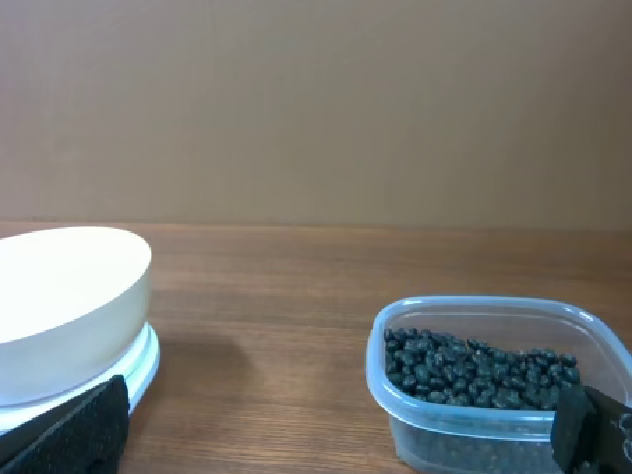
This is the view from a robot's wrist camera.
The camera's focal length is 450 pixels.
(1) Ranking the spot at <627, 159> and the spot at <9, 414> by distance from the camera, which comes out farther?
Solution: The spot at <627, 159>.
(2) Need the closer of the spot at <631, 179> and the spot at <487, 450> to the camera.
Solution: The spot at <487, 450>.
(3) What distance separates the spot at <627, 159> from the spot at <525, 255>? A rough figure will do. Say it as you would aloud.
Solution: Nineteen centimetres.
